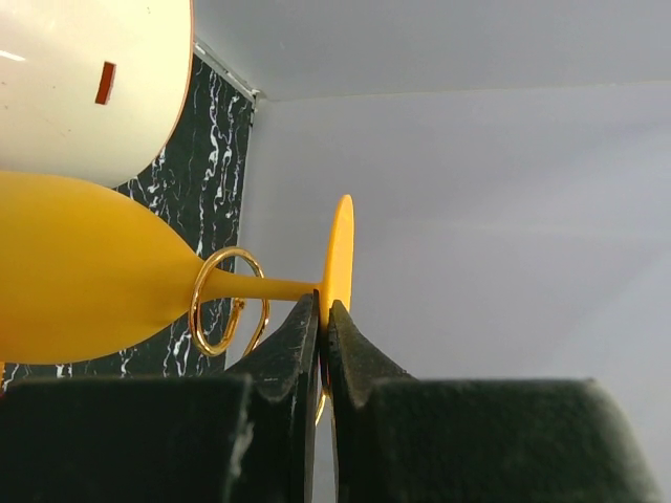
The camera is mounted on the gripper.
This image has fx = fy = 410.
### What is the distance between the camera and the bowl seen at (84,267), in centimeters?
14.0

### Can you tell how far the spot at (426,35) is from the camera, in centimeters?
59.9

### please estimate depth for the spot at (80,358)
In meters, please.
0.155

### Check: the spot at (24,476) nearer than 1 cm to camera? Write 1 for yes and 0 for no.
0

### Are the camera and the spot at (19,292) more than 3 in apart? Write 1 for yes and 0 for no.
1

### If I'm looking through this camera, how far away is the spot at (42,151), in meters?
0.209

